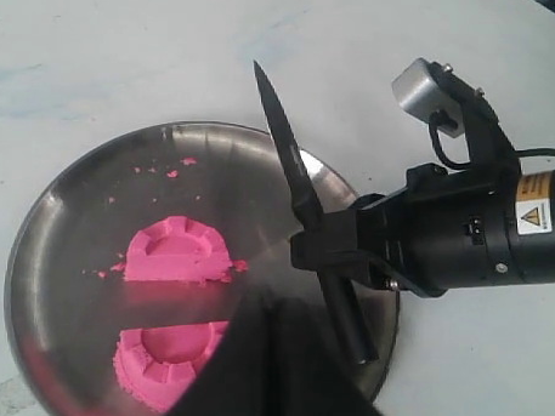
Tell me which of point (432, 317) and point (73, 348) is more distant from the lens.
(A) point (432, 317)
(B) point (73, 348)
-> (A) point (432, 317)
depth from camera for point (108, 183)
(A) 88.2 centimetres
(B) 175.0 centimetres
(C) 22.4 centimetres
(D) 44.5 centimetres
-> (D) 44.5 centimetres
How far is the plate at pixel (71, 232) from me, looking through this camera?
(A) 19.2 centimetres
(B) 41.8 centimetres
(C) 91.1 centimetres
(D) 8.8 centimetres
-> (B) 41.8 centimetres
depth of point (38, 380)
(A) 35.3 centimetres
(B) 18.9 centimetres
(C) 123.7 centimetres
(D) 66.1 centimetres
-> (A) 35.3 centimetres
Measure how far point (136, 9) and the plate at pixel (71, 232) are from each other.
(A) 40.0 centimetres
(B) 25.4 centimetres
-> (B) 25.4 centimetres
Depth estimate for point (41, 53), please.
(A) 16.8 centimetres
(B) 24.3 centimetres
(C) 35.1 centimetres
(D) 50.8 centimetres
-> (D) 50.8 centimetres
How much is the distance from point (432, 317) to point (41, 53)?
(A) 38.5 centimetres
(B) 21.5 centimetres
(C) 69.2 centimetres
-> (A) 38.5 centimetres
